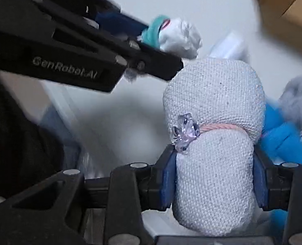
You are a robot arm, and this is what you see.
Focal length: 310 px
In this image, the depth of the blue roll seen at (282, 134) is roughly 17.9 cm.
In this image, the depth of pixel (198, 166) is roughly 11.5 cm.
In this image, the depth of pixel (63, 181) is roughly 9.0 cm.
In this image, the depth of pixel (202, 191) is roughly 11.0 cm.
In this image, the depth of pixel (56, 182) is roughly 9.0 cm.
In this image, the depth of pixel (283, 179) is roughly 9.3 cm.
